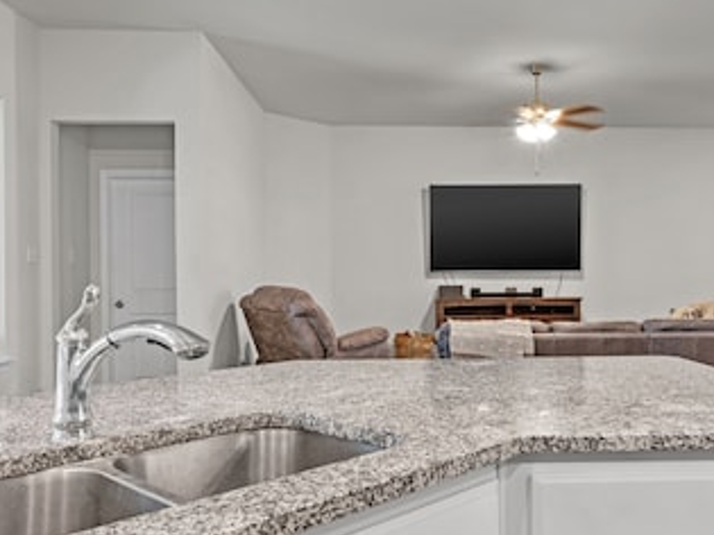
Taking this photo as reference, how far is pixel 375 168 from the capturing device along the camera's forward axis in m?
8.49

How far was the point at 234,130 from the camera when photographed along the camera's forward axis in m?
6.40

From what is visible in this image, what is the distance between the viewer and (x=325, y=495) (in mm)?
995

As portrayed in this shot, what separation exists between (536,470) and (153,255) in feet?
17.6

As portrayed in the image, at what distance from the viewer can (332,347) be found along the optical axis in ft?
18.1

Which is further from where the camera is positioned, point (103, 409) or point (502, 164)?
point (502, 164)

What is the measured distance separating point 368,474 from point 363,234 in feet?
24.3

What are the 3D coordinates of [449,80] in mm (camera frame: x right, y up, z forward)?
(774, 1532, 6507)

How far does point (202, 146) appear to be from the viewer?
5.41 meters

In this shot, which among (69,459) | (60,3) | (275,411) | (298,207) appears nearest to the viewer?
(69,459)

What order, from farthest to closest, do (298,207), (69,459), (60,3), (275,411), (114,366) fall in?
1. (298,207)
2. (114,366)
3. (60,3)
4. (275,411)
5. (69,459)

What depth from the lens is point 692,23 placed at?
16.3 feet

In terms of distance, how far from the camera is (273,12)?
16.2ft

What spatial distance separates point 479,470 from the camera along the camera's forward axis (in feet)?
4.20

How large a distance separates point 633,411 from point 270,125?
6770mm

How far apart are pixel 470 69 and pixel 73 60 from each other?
2.83 metres

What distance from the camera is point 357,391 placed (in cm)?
181

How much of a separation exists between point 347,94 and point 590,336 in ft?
11.5

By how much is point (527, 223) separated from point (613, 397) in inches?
267

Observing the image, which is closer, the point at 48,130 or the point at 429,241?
the point at 48,130

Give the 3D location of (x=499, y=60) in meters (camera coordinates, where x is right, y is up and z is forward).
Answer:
(1.07, 1.54, 5.87)

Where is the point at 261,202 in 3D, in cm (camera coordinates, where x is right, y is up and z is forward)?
(-89, 62, 775)
